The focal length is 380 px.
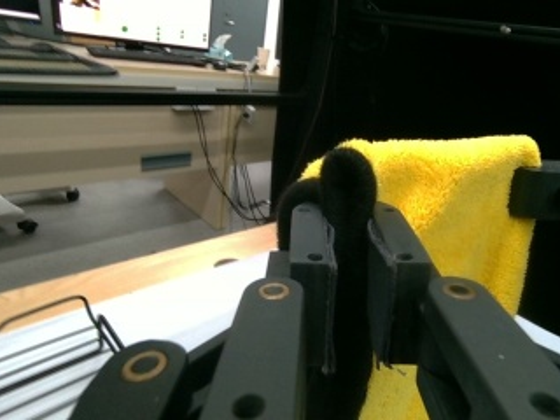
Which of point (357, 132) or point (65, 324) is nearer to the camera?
point (65, 324)

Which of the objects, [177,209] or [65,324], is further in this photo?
[177,209]

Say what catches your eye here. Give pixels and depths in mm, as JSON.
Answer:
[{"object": "black hem", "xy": [349, 188], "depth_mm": 81}, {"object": "yellow towel", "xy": [457, 205], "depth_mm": 152}]

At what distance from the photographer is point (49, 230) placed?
170.3 cm

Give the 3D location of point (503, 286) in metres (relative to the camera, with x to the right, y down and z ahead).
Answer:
(0.109, 0.037, 0.178)

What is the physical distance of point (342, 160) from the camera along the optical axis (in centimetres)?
8.2

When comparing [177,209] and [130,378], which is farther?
[177,209]

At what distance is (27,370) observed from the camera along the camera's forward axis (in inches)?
13.46

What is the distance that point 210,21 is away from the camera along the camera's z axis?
5.775ft

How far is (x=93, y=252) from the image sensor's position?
1585mm

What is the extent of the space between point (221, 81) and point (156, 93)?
525 mm

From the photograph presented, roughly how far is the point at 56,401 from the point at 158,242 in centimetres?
144.3

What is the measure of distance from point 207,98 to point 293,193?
1191 millimetres

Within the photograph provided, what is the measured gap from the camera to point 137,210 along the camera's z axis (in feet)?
6.428

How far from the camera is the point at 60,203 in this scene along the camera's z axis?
1916 mm

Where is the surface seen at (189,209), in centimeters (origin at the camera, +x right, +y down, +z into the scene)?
(-47.4, -0.5, 204.8)

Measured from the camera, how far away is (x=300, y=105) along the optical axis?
4.931 feet

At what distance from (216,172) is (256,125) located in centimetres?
27.9
